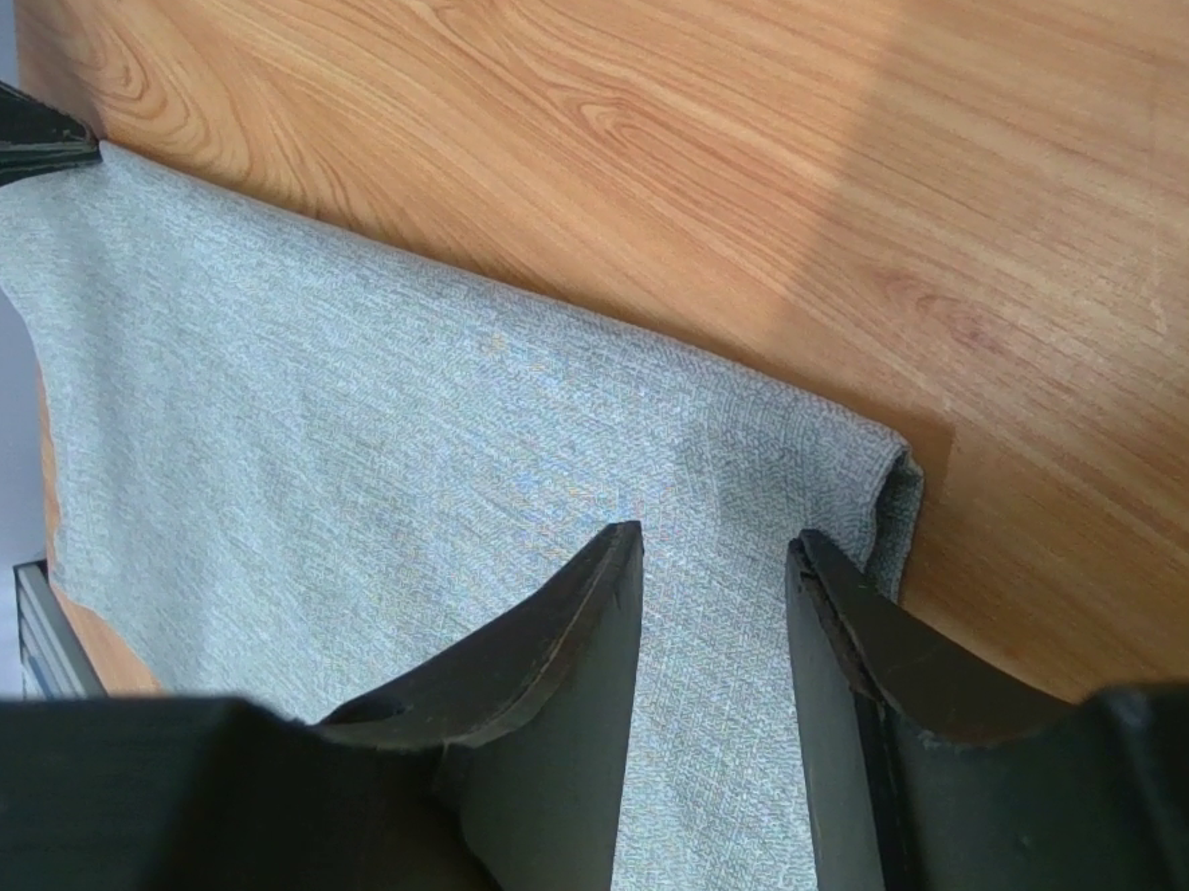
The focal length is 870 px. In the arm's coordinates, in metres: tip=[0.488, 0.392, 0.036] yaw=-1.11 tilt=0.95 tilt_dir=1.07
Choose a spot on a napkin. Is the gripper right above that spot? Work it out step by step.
Napkin: pixel (376, 464)
Going straight down, the gripper lands at: (746, 530)
Offset right in the picture ~ -0.129 m
Offset up in the picture ~ -0.002 m
Picture right, in the arm's axes = (cos(yaw), sin(yaw)) = (cos(-1.11), sin(-1.11)) = (0.445, -0.896)
Picture up, in the arm's axes = (-sin(yaw), cos(yaw)) = (0.896, 0.445)
Move = offset right * picture right + offset up * picture up = -0.129 * (0.445, -0.896) + (-0.002) * (0.896, 0.445) = (-0.059, 0.115) m
Target = tip + move = (0.488, 0.392) + (-0.059, 0.115) = (0.429, 0.507) m
Length of the move = sqrt((-0.059)**2 + 0.115**2) = 0.129 m
Lined up (within 0.02 m)? 0.129 >= 0.02, so no
